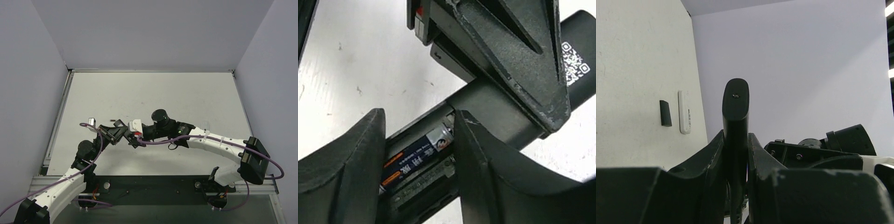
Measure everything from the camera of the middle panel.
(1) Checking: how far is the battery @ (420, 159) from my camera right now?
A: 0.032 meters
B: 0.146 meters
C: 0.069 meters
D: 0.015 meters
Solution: B
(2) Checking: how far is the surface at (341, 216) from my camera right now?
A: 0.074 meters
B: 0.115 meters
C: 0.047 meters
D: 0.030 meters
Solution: A
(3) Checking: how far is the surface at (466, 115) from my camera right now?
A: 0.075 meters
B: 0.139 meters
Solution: B
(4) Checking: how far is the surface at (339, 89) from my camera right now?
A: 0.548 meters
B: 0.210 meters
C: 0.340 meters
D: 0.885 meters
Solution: C
